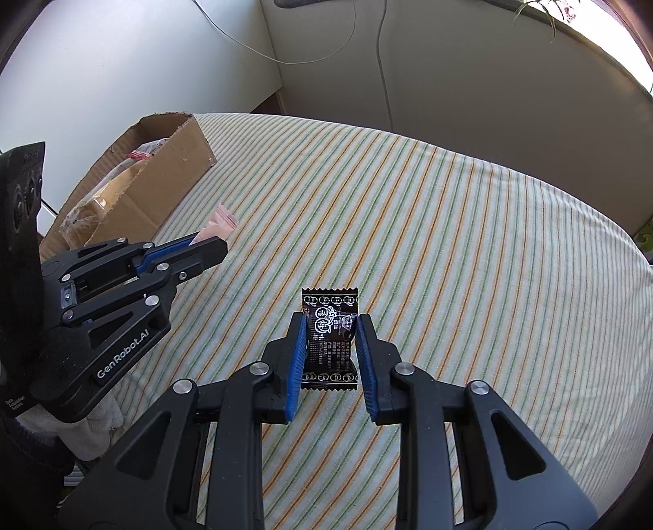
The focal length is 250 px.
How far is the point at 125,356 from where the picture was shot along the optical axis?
73mm

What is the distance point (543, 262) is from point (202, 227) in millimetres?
281

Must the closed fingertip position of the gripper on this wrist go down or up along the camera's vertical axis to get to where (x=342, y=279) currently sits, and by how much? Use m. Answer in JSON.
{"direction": "up", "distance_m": 0.022}

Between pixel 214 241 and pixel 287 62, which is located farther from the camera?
pixel 287 62

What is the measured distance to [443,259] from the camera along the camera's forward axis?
0.511 feet

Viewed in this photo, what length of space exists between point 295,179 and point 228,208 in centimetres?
6.3

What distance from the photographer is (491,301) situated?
13.7 centimetres

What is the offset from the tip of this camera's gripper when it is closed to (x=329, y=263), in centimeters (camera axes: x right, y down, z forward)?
(0.0, -3.3, 3.7)

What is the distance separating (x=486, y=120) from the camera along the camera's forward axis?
1.316ft

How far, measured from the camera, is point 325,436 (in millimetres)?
115

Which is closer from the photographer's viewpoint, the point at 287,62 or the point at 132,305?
the point at 132,305

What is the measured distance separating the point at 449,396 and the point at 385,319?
78 mm

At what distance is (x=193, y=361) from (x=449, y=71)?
59.2 centimetres

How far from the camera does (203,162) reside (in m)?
0.225

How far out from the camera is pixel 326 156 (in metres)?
0.215

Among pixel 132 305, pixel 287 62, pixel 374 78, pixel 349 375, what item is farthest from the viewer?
pixel 287 62

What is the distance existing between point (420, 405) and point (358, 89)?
0.622 m

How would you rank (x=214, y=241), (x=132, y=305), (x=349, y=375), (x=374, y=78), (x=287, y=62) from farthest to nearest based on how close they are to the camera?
(x=287, y=62) > (x=374, y=78) > (x=214, y=241) > (x=349, y=375) > (x=132, y=305)

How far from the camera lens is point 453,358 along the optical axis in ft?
0.414

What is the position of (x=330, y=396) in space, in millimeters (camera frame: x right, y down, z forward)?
(2, 79, 127)

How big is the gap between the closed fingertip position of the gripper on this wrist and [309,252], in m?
0.060

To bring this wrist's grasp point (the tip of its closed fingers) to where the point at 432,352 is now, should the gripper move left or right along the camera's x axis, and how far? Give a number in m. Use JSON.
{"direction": "right", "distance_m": 0.060}

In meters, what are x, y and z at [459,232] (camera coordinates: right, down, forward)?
(0.095, -0.018, 0.163)

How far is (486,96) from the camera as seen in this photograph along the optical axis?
35.7 centimetres

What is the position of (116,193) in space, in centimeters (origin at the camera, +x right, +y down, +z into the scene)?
(-18.6, -5.7, 15.9)

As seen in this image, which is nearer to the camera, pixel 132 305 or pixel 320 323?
pixel 132 305

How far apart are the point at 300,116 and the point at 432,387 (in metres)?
0.756
